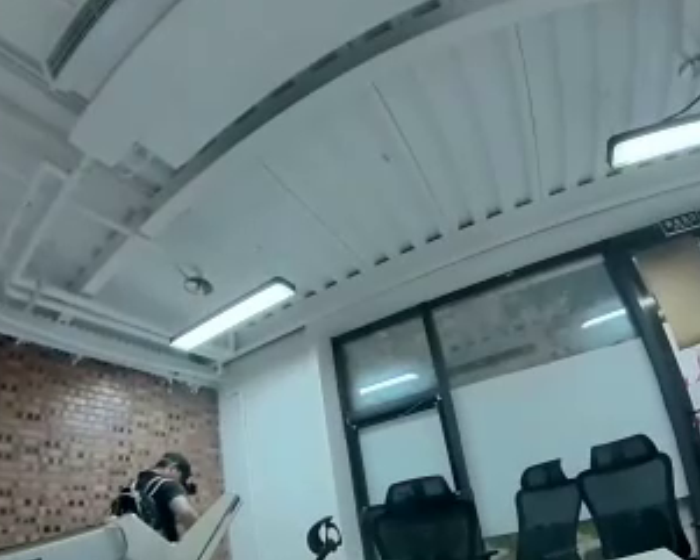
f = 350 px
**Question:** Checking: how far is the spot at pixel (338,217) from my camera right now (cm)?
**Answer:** 246.5

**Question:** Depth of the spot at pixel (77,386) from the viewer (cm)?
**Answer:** 228.0

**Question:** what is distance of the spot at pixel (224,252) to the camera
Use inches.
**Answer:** 99.2

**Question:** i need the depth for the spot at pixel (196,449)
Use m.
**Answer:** 2.846

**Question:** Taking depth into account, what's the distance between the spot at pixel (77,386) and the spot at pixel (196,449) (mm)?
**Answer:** 1182

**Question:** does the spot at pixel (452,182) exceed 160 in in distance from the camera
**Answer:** Nope.

